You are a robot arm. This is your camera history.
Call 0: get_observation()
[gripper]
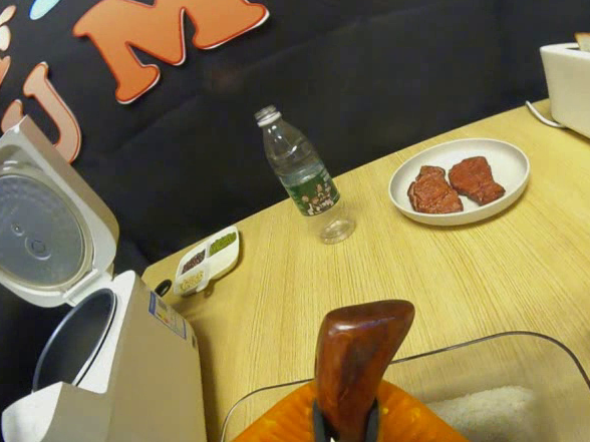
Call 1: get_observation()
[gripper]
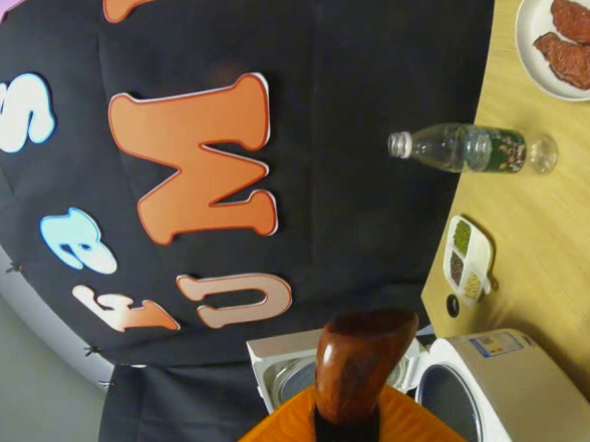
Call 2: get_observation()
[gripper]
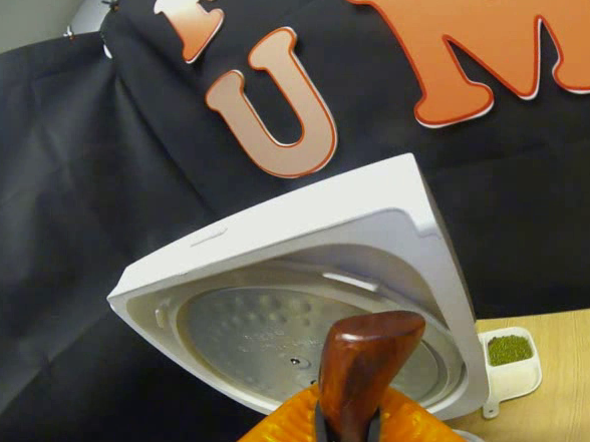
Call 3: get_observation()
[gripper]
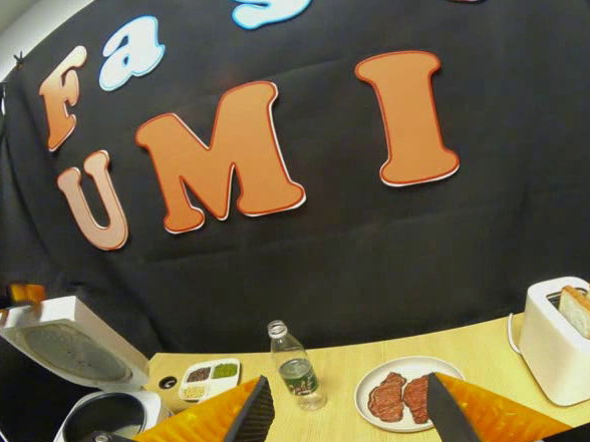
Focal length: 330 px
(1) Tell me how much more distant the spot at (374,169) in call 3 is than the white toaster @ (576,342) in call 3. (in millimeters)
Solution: 335 mm.
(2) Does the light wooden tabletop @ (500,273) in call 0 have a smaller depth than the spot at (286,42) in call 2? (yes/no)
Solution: Yes.
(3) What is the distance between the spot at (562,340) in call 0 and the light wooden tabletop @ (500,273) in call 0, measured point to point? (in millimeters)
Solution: 102 mm.
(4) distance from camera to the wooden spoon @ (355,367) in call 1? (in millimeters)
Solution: 85 mm.
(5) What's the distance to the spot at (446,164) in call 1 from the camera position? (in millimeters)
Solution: 320 mm.
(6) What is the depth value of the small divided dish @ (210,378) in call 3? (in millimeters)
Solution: 657 mm.
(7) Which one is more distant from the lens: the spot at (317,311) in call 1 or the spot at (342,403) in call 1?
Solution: The spot at (317,311) in call 1.
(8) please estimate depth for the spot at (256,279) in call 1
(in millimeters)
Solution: 774 mm.
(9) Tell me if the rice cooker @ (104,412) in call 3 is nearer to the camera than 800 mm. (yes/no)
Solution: Yes.
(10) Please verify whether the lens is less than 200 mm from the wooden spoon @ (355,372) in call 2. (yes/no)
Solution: Yes.
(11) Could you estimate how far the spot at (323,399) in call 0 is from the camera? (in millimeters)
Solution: 98 mm.
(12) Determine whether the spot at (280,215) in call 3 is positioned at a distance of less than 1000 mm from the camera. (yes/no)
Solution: Yes.
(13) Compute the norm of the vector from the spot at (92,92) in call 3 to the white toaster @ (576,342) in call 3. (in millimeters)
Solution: 1138 mm.
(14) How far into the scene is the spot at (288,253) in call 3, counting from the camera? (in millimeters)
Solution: 689 mm.
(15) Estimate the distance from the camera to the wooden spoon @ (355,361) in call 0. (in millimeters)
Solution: 87 mm.
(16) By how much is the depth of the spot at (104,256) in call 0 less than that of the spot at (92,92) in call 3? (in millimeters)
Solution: 323 mm.
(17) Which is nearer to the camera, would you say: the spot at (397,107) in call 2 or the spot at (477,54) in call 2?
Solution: The spot at (477,54) in call 2.
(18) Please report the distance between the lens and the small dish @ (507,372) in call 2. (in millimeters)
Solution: 331 mm.
